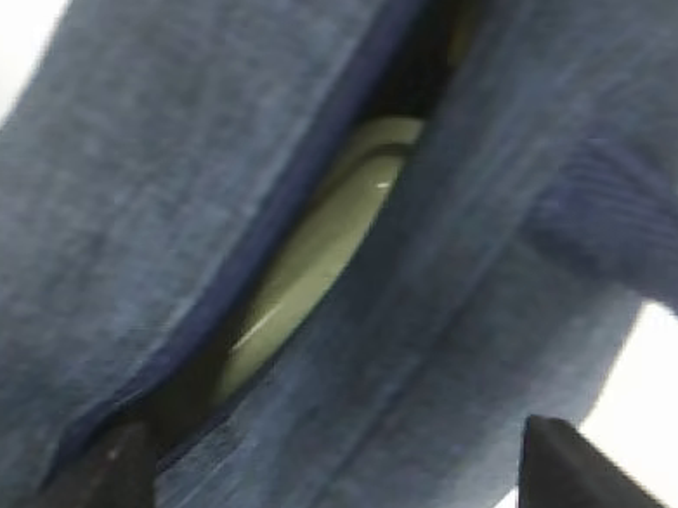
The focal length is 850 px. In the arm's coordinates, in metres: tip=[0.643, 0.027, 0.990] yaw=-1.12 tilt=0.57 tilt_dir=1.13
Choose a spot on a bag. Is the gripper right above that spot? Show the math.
Bag: pixel (122, 351)
Going straight down, the gripper lands at: (534, 371)
Offset right in the picture ≈ -0.054 m
Offset up in the picture ≈ 0.016 m
Picture right, in the arm's axes = (cos(yaw), sin(yaw)) = (cos(-1.12), sin(-1.12)) = (0.436, -0.900)
Picture up, in the arm's axes = (-sin(yaw), cos(yaw)) = (0.900, 0.436)
Move = offset right × picture right + offset up × picture up = -0.054 × (0.436, -0.900) + 0.016 × (0.900, 0.436) = (-0.009, 0.056) m
Target = tip + move = (0.643, 0.027) + (-0.009, 0.056) = (0.634, 0.083) m
Length of the move = √((-0.009)² + 0.056²) = 0.057 m
Lined up (within 0.02 m)? 0.057 ≥ 0.02, so no
